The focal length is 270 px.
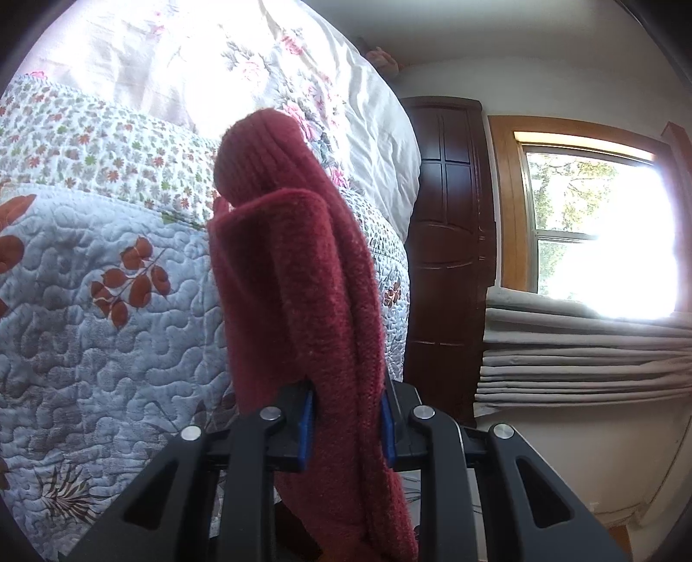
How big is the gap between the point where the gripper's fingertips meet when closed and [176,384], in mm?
173

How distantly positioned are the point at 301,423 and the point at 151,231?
234 mm

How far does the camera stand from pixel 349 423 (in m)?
0.088

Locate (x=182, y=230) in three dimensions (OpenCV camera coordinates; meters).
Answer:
(-0.177, -0.068, 0.244)

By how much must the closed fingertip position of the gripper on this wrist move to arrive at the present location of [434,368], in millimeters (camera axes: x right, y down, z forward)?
(393, 304, 986)

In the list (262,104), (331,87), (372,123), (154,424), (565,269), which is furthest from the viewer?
(565,269)

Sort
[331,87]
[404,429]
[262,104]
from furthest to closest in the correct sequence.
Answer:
[331,87] > [262,104] > [404,429]

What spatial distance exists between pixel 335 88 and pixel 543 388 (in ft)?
4.528

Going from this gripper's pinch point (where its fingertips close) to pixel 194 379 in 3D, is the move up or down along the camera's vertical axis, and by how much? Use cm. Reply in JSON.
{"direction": "down", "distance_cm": 4.5}

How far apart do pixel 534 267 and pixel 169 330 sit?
137.9cm

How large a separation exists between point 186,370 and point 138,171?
0.206 m

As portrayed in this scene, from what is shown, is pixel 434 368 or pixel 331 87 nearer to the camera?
pixel 331 87

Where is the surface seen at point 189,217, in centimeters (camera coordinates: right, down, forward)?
(-17.9, -8.7, 25.9)

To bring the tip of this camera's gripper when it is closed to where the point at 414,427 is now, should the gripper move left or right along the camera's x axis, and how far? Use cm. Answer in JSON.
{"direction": "right", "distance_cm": 2.1}

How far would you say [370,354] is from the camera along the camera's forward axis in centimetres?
9.2

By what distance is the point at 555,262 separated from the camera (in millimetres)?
1035

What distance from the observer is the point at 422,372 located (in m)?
1.131

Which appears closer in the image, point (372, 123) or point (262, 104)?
point (262, 104)

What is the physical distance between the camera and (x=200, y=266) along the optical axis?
246mm

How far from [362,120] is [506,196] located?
789mm

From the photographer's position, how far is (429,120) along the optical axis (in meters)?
1.142

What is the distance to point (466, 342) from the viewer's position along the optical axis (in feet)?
3.533

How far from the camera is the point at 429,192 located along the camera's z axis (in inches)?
44.87

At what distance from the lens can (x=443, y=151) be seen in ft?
3.680

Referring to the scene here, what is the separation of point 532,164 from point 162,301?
5.447 feet

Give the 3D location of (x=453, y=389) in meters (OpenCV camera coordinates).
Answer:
(0.485, 0.434, 1.084)

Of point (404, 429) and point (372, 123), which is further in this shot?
point (372, 123)
